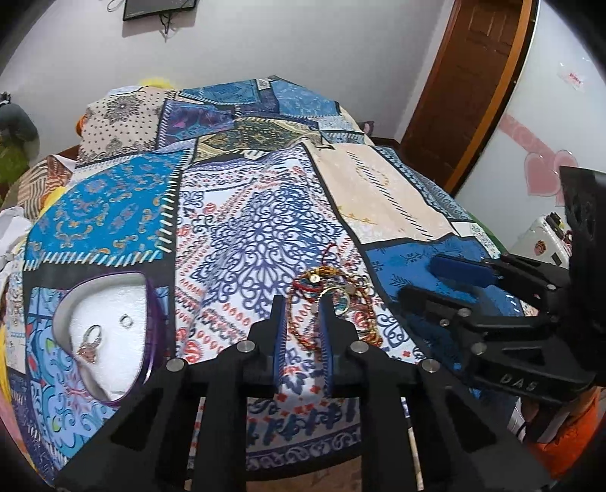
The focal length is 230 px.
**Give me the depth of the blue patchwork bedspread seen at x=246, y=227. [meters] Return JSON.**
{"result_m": 0.184}

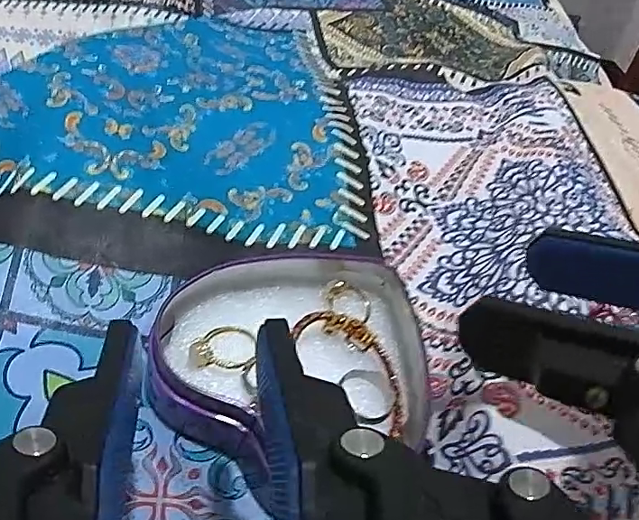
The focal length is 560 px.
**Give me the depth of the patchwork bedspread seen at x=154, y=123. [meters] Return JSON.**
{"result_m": 0.279}

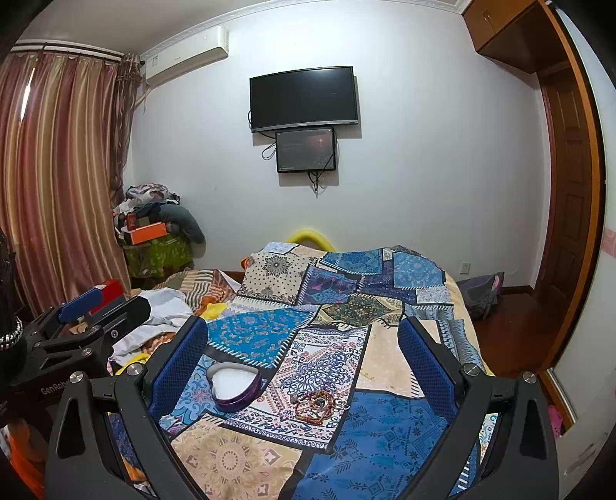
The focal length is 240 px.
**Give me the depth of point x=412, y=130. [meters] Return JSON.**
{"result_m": 1.324}

